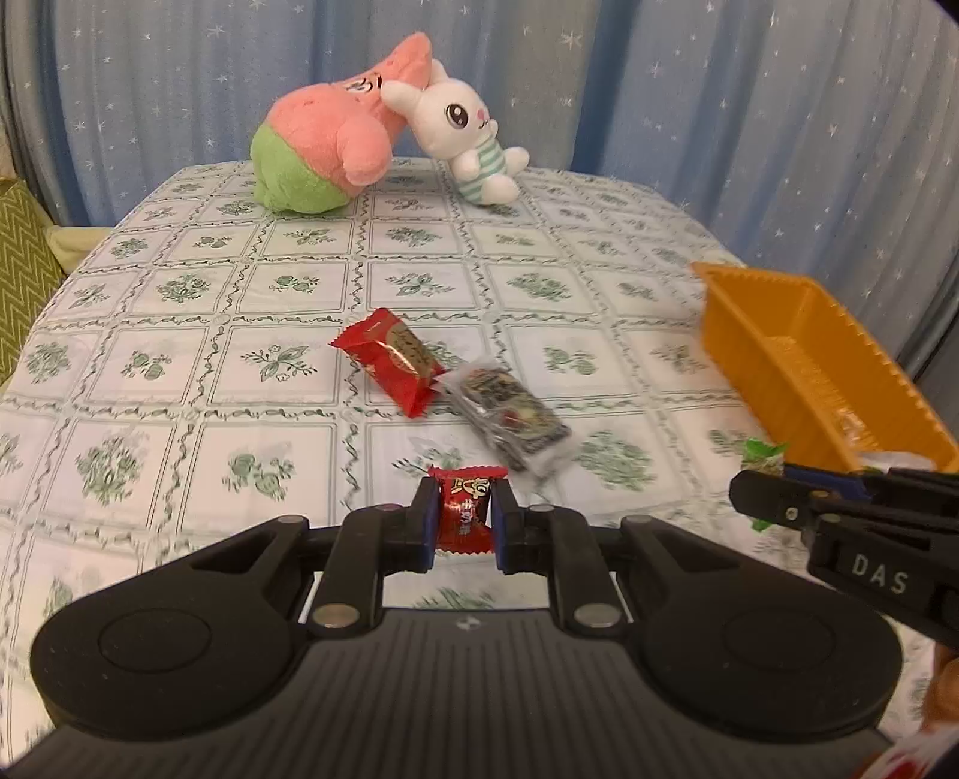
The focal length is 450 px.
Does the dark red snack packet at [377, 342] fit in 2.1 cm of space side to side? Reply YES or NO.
NO.
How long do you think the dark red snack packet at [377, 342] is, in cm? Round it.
6 cm.
